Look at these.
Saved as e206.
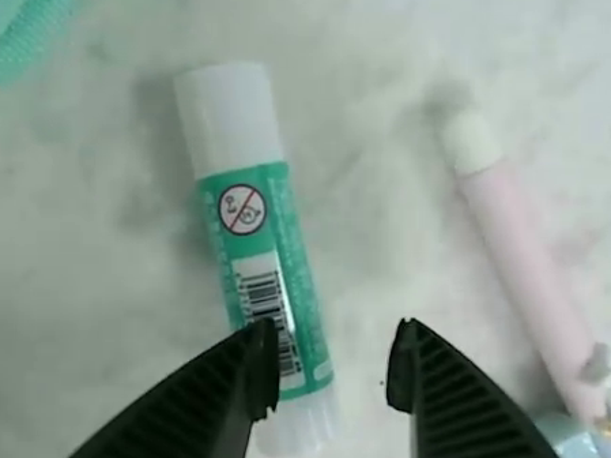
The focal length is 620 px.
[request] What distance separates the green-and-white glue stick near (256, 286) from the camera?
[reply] 14.1 cm
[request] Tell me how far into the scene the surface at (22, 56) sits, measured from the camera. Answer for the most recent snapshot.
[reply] 14.6 cm
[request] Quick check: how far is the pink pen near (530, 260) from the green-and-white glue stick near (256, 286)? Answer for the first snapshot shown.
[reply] 6.9 cm
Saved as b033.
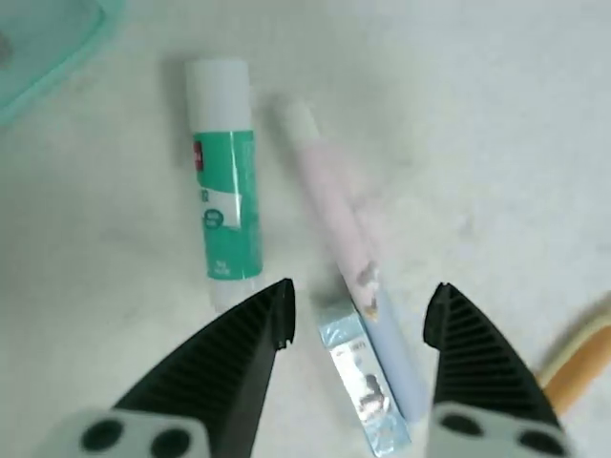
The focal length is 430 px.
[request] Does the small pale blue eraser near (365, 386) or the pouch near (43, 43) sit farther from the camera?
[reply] The small pale blue eraser
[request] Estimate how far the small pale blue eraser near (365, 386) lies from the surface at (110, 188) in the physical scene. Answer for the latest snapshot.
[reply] 12.3 cm
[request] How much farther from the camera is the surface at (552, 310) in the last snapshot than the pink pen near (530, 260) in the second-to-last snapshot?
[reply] 3.3 cm
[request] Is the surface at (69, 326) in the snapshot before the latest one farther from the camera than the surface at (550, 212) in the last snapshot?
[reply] Nope
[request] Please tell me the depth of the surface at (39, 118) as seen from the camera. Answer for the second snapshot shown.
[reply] 15.1 cm
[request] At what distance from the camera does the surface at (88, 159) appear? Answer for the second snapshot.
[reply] 15.6 cm
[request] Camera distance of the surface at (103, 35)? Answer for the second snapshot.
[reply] 14.6 cm
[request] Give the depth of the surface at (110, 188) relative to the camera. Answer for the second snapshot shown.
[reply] 15.9 cm
